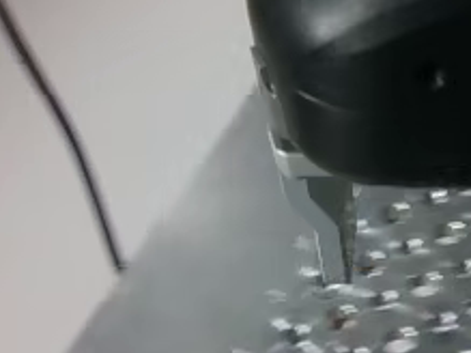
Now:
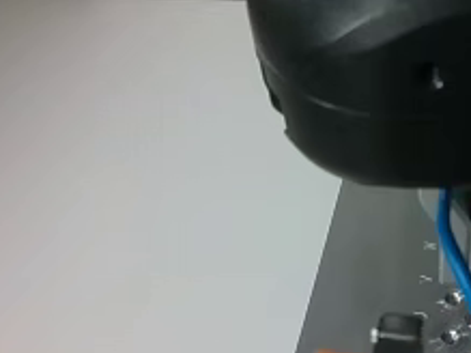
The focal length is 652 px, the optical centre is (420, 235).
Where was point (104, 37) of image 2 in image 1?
out of view
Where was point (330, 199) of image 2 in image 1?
out of view
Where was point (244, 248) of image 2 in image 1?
out of view
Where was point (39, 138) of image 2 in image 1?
out of view
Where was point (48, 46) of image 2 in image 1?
out of view
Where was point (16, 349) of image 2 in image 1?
out of view
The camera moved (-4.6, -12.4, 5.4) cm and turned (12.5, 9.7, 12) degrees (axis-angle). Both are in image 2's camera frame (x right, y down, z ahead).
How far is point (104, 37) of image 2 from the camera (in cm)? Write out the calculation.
In image 1: out of view, so can't triangulate
Estimated depth ≈ 43.0 cm
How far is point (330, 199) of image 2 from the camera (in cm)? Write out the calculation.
In image 1: out of view, so can't triangulate
Estimated depth ≈ 33.3 cm
